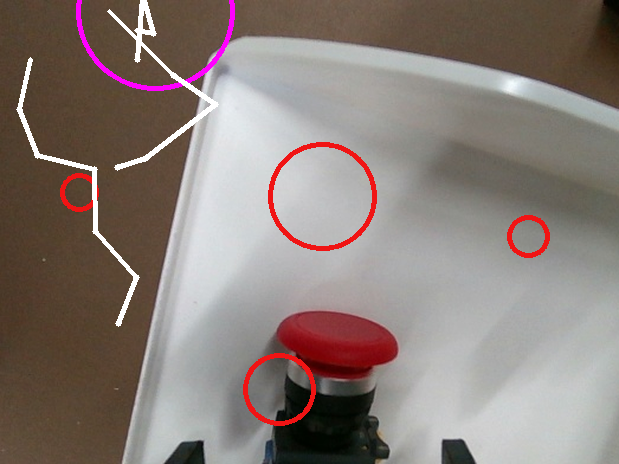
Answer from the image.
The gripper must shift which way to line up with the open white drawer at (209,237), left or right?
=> left
